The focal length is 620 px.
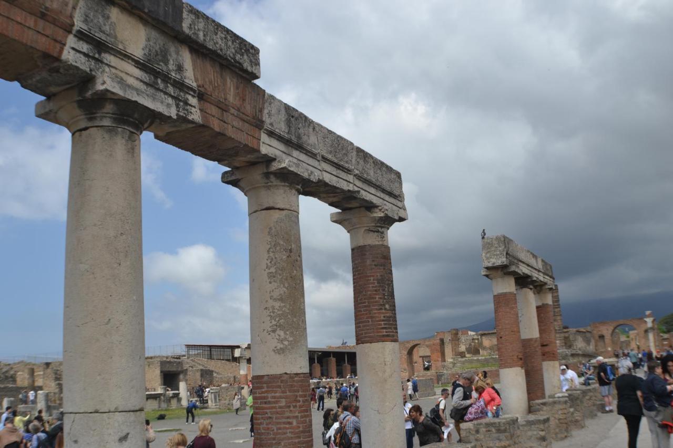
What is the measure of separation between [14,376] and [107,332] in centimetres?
3681

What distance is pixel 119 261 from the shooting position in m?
5.68

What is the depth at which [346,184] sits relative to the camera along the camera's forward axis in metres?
9.93

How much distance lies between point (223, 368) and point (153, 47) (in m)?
42.8

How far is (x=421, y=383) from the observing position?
33906 mm

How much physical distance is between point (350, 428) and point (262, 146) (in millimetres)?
4908

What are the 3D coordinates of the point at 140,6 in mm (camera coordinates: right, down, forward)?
(-1973, -2199, 6211)

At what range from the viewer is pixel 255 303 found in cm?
819

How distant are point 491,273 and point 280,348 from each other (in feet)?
33.5

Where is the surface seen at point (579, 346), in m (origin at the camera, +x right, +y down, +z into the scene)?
(18.33, 9.25, 46.56)

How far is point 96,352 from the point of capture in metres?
5.41

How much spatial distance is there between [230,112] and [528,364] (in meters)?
13.8

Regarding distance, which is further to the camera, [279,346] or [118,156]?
[279,346]

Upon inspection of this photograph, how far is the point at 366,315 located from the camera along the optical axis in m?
10.5

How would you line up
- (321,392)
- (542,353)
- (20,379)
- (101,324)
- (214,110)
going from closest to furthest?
(101,324) → (214,110) → (542,353) → (321,392) → (20,379)

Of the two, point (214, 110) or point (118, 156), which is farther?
point (214, 110)

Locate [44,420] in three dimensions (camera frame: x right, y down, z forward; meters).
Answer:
(-8.91, 6.02, 18.83)

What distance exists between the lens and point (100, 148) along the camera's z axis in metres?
5.80

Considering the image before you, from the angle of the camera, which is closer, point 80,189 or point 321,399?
point 80,189

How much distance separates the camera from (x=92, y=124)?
5.87 m

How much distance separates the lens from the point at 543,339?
20719mm

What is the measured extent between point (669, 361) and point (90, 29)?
922 centimetres

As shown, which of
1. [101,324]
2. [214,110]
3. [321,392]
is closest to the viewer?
[101,324]
